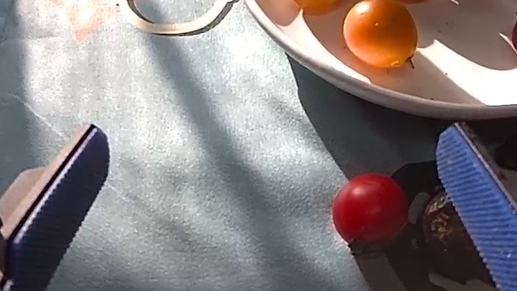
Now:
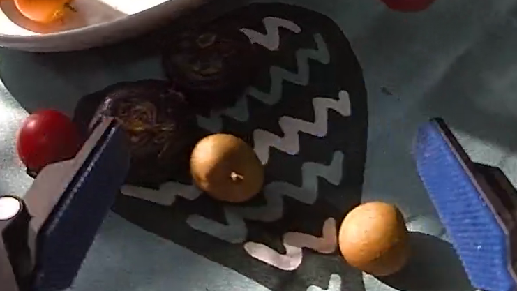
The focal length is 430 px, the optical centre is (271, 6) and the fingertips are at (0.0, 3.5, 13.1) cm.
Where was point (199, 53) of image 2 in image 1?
out of view
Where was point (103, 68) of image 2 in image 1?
[428, 138]
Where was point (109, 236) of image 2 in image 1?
out of view
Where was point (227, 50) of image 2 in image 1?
out of view
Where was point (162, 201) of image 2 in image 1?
out of view
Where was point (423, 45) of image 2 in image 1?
out of view
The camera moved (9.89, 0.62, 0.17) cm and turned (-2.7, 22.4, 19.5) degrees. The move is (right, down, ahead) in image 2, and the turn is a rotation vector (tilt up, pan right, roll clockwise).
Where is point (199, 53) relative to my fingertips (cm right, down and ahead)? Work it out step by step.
In image 1: out of view, so can't triangulate
Depth ~ 18.8 cm
Right of the camera = (x - centre x) * depth / focal length = (199 - 271) * 18.8 / 430 = -3.1 cm
Down from the camera = (y - centre y) * depth / focal length = (53 - 6) * 18.8 / 430 = 2.1 cm
From the fingertips = (right, down, depth) - fingertips = (-3.1, 2.1, 18.8) - (0.0, 3.5, 13.1) = (-3.1, -1.4, 5.7) cm
Is that point where the fingertips would close? no
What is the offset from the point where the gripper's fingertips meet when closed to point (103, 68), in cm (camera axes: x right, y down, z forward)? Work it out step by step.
In image 1: (428, 138)
Lens distortion: too large to triangulate
Depth ~ 20.6 cm
Right of the camera ~ -8.6 cm
Down from the camera ~ 3.2 cm
From the fingertips = (right, down, depth) - fingertips = (-8.6, 3.2, 20.6) - (0.0, 3.5, 13.1) = (-8.6, -0.3, 7.5) cm
Is that point where the fingertips would close? no
